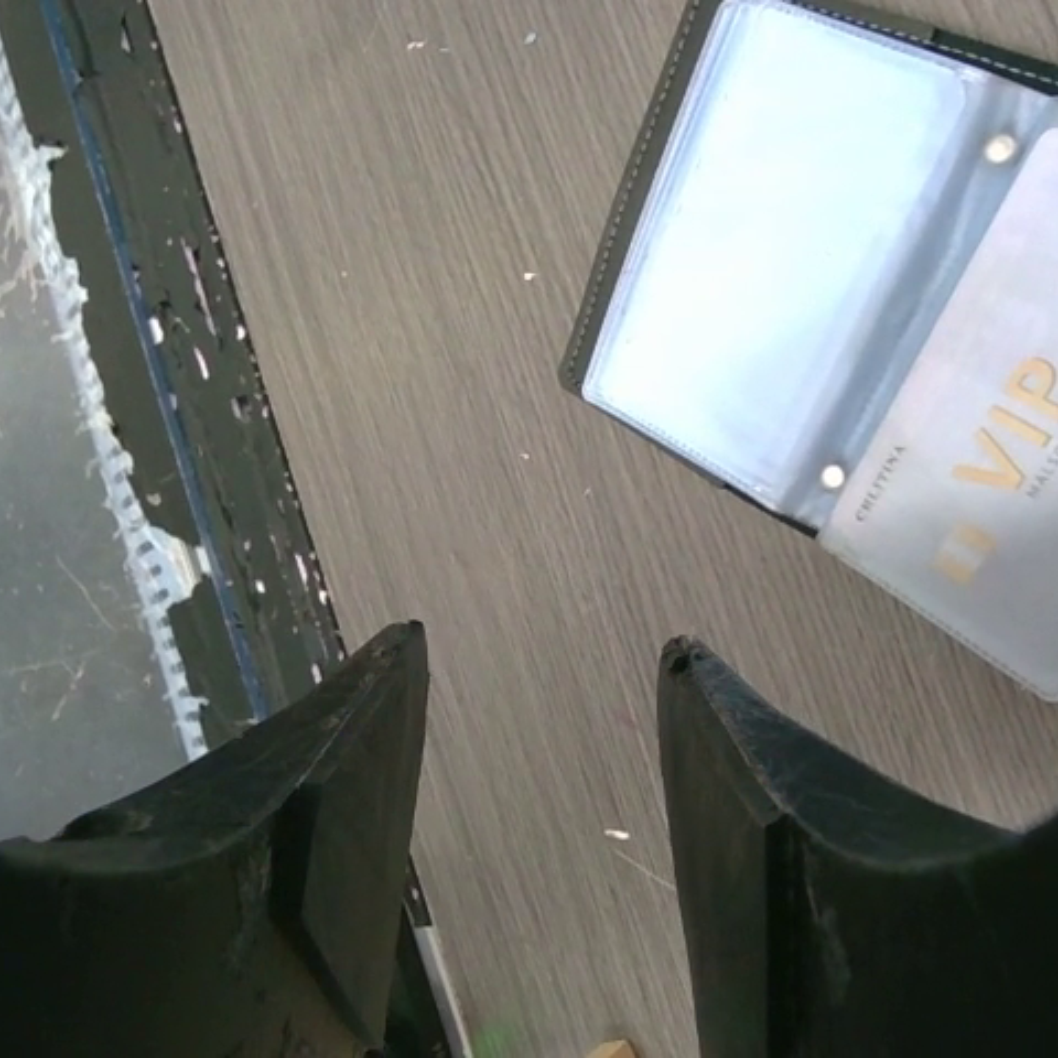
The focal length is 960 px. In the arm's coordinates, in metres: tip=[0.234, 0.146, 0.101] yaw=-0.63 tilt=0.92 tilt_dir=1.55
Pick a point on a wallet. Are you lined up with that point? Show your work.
Wallet: pixel (1039, 320)
Where the gripper would land if lowered straight down: (787, 562)
Gap right in the image ~ 0.054 m
Gap up in the image ~ 0.053 m
Image right, in the arm's axes = (cos(yaw), sin(yaw)) = (cos(-0.63), sin(-0.63)) = (0.808, -0.589)
Image up, in the arm's axes = (-sin(yaw), cos(yaw)) = (0.589, 0.808)
Move = gap right * image right + gap up * image up = 0.054 * (0.808, -0.589) + 0.053 * (0.589, 0.808) = (0.075, 0.011) m
Target = tip + move = (0.234, 0.146) + (0.075, 0.011) = (0.309, 0.157) m
Distance to move = sqrt(0.075**2 + 0.011**2) = 0.076 m
Lined up (within 0.02 m)? 0.076 >= 0.02, so no
